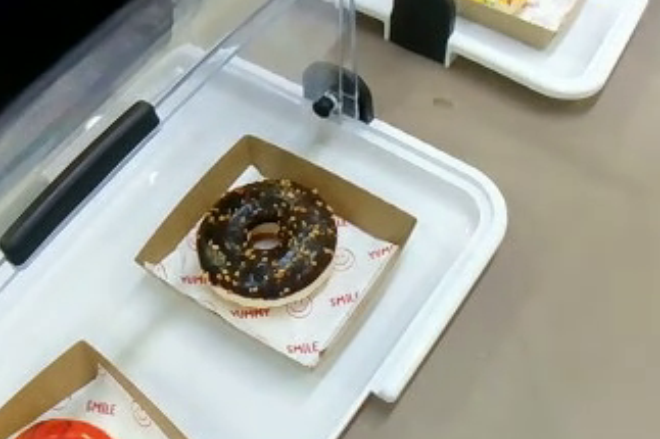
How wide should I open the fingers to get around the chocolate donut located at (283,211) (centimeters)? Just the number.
9.1

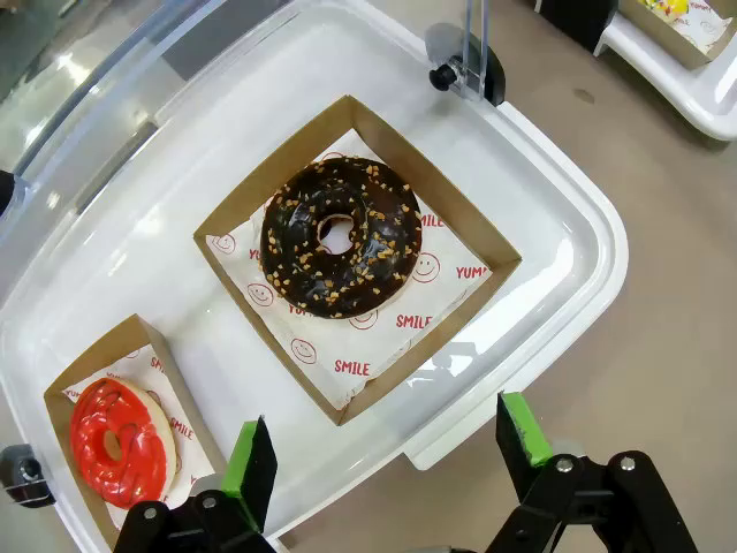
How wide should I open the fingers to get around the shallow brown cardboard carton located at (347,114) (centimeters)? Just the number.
13.6

